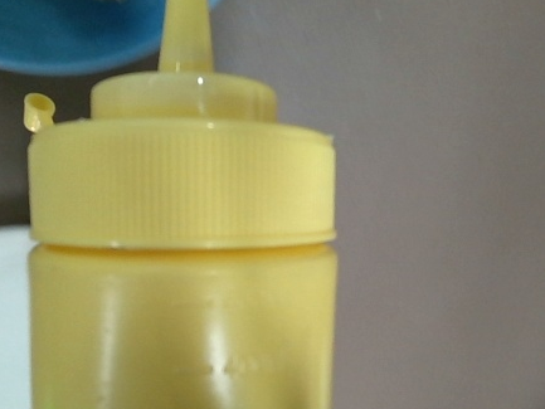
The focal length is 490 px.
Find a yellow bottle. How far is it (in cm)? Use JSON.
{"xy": [181, 263], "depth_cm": 7.2}
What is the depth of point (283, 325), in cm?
7.9
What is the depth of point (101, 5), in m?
0.217
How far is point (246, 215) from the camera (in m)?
0.074
